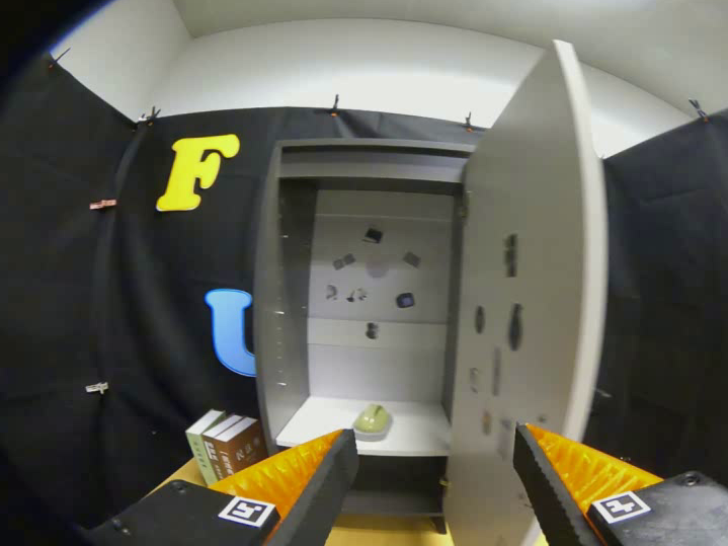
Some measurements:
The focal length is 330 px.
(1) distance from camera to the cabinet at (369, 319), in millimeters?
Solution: 809 mm
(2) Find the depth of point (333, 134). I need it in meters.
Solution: 1.037 m
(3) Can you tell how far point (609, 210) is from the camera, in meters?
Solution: 1.075 m
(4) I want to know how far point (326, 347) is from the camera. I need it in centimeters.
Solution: 81.4 cm
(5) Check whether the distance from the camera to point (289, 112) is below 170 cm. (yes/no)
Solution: yes
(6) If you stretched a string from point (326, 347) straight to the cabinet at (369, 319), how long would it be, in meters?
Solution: 0.137 m
